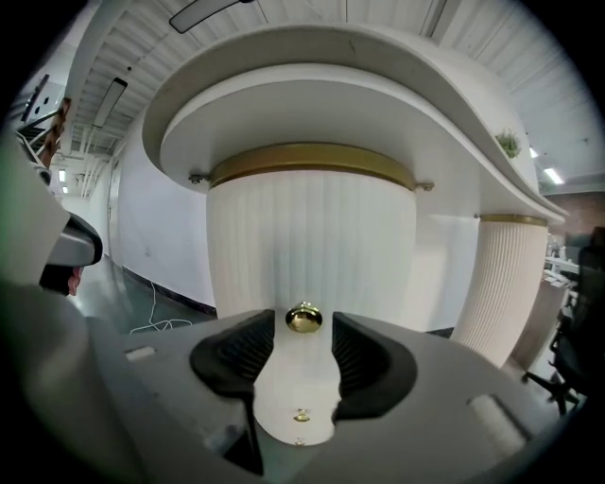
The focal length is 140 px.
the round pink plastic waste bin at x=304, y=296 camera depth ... Not in frame
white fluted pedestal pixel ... x=311, y=236
